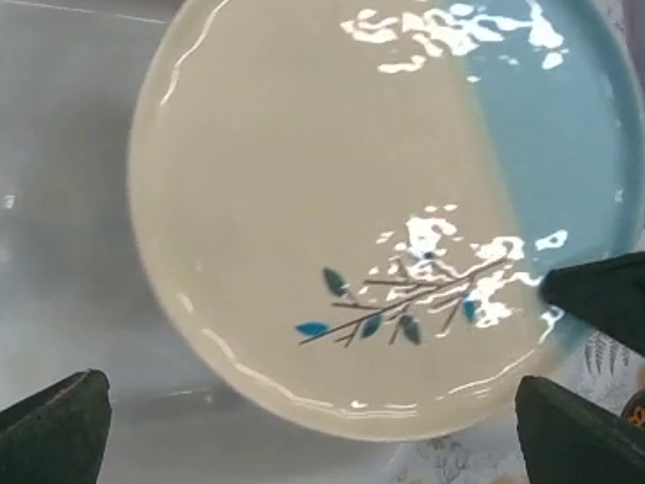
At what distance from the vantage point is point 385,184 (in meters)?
0.273

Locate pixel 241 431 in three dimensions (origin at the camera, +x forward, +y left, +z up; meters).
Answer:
(0.411, 0.049, -0.114)

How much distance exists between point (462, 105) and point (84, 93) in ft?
0.751

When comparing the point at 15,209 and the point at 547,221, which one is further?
the point at 15,209

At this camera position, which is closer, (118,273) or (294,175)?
(294,175)

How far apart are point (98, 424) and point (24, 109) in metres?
0.290

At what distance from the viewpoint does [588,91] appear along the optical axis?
29.1 cm

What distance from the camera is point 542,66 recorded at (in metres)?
0.286

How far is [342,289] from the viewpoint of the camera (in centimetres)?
27.0

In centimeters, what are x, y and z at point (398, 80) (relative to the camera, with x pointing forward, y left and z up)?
(27.1, -2.9, 6.0)

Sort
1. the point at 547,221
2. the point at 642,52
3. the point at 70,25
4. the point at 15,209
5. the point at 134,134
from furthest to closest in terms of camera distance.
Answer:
1. the point at 642,52
2. the point at 70,25
3. the point at 15,209
4. the point at 547,221
5. the point at 134,134

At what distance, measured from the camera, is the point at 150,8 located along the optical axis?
1.386 feet

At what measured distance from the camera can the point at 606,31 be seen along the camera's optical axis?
0.934ft

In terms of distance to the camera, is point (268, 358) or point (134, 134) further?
point (268, 358)

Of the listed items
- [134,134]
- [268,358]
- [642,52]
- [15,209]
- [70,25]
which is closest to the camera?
[134,134]

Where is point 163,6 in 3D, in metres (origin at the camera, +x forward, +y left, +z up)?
(0.423, 0.094, 0.138)

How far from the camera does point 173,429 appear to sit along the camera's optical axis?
40.2 centimetres

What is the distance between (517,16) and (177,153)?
5.61 inches

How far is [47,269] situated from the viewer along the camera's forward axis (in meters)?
0.380

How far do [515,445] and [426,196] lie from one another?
0.351 m

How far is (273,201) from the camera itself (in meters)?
0.261

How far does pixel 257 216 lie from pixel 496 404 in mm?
127

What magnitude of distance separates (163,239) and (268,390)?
0.225ft
